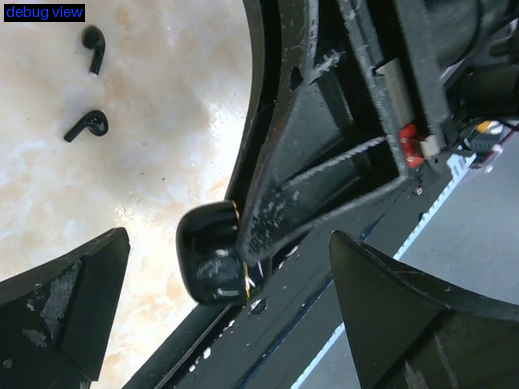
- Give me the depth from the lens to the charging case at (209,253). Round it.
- approx. 16 centimeters
